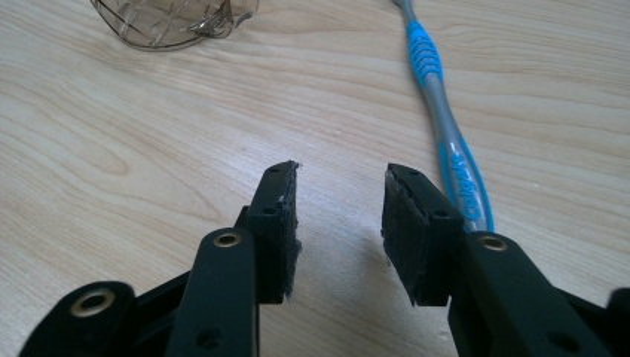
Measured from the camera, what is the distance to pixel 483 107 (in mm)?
151

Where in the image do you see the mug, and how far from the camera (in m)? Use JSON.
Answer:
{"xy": [171, 23], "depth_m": 0.166}

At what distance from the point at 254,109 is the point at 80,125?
0.266 ft

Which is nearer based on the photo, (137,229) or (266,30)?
(137,229)

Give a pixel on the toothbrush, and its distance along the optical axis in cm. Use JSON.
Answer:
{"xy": [447, 140], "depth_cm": 12.9}

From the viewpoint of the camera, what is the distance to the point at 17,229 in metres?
0.123

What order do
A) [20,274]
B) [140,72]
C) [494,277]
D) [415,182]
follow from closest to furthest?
[494,277], [415,182], [20,274], [140,72]

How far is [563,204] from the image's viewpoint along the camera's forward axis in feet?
0.408

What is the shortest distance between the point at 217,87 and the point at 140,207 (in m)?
0.070

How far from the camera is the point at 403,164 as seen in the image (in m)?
0.135

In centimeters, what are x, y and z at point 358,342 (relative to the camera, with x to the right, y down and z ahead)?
(1.4, 5.1, 10.1)

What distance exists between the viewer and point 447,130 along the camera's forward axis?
0.131m

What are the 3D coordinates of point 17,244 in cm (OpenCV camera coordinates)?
(-11.0, 2.5, 11.9)

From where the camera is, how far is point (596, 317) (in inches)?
2.25

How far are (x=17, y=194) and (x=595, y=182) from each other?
235 mm

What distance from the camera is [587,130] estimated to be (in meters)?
0.143

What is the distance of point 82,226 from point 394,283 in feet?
0.387

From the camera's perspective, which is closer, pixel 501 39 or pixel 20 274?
pixel 20 274

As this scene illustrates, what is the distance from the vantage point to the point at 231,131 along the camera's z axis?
5.74 inches
